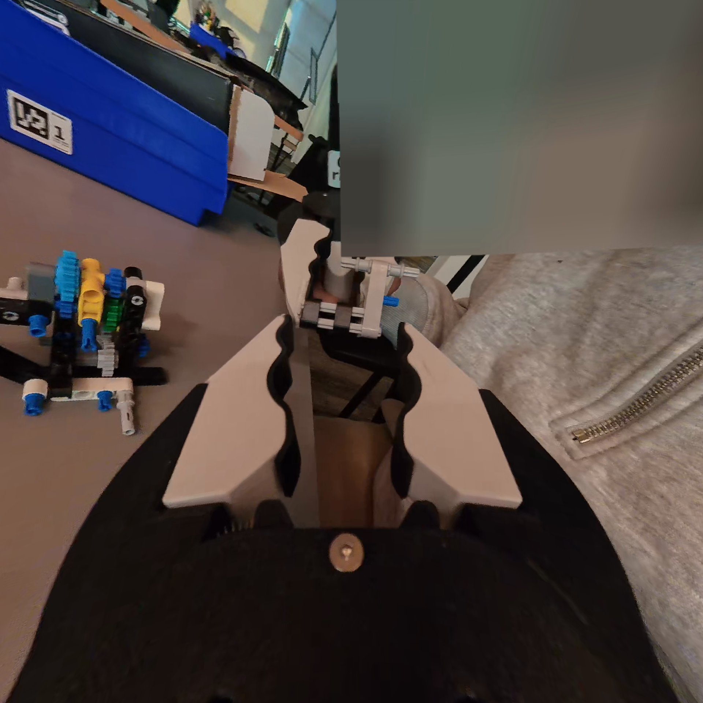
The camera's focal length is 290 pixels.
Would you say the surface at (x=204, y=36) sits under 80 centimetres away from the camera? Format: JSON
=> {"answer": false}
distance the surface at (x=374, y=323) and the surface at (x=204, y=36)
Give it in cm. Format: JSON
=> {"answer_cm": 243.0}
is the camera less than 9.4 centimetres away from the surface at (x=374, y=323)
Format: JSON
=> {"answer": false}
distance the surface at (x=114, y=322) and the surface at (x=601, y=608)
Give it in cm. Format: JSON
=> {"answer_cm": 19.2}
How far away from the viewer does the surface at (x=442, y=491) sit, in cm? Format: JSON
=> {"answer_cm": 6.5}
